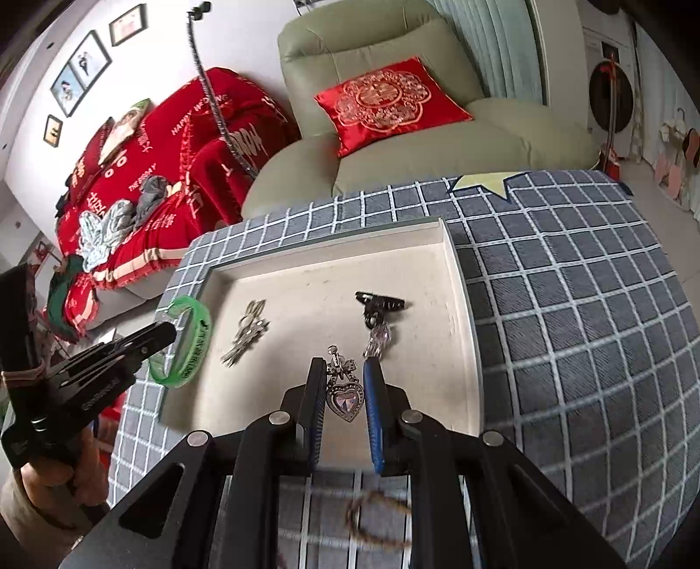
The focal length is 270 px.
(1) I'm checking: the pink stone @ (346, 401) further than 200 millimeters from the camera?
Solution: No.
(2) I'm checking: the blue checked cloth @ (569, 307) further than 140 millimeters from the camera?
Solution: Yes.
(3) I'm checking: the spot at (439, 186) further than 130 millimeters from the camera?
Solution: Yes.
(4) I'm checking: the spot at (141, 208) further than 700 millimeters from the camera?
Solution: Yes.
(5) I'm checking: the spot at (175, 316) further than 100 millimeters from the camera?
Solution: Yes.
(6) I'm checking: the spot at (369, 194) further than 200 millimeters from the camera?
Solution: Yes.
